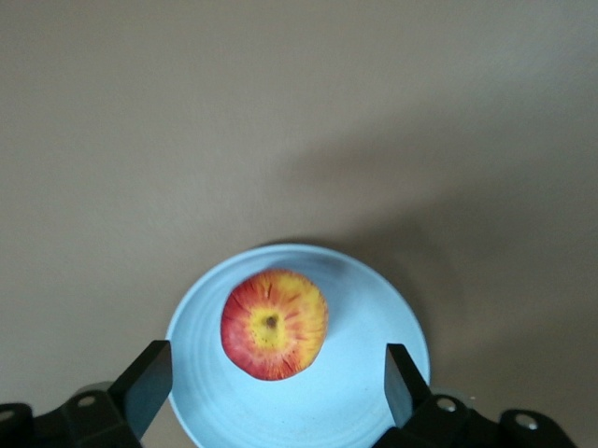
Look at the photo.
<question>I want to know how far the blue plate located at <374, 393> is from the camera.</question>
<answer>28.4 cm</answer>
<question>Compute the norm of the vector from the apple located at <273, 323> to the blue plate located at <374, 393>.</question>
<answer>11.7 cm</answer>
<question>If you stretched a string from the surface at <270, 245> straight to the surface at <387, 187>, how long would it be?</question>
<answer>9.9 cm</answer>
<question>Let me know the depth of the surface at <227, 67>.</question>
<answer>26.3 cm</answer>
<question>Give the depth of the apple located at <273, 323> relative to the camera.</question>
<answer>22.7 cm</answer>
